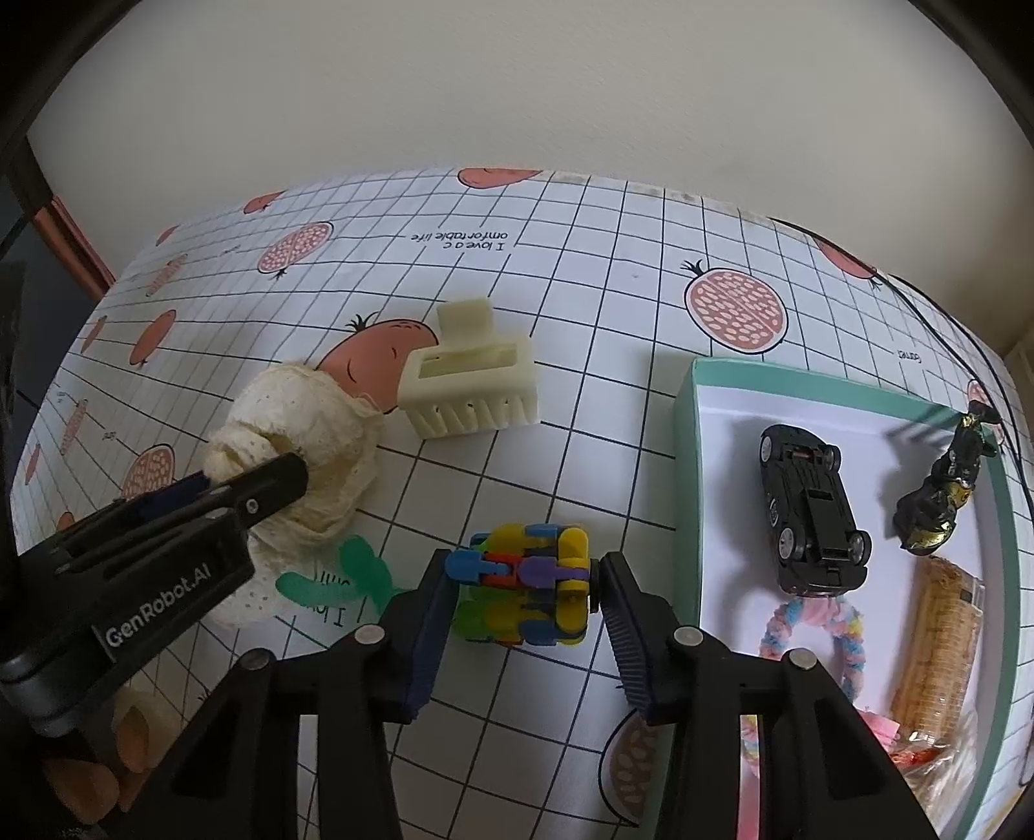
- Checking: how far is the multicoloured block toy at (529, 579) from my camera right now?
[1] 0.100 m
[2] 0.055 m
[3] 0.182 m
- 1
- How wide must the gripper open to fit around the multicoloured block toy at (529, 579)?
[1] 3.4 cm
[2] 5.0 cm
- 1
